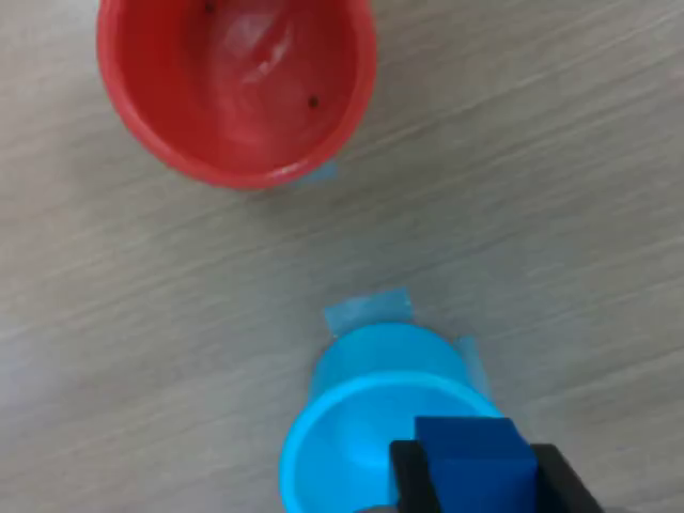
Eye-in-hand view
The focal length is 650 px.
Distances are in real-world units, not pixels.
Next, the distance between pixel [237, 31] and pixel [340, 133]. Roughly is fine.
9cm

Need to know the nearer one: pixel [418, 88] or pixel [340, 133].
Pixel [340, 133]

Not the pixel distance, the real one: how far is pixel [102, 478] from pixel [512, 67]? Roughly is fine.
30cm

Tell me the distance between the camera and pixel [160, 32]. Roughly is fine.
26cm

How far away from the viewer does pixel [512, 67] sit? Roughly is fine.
30cm

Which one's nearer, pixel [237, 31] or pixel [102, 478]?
Pixel [237, 31]

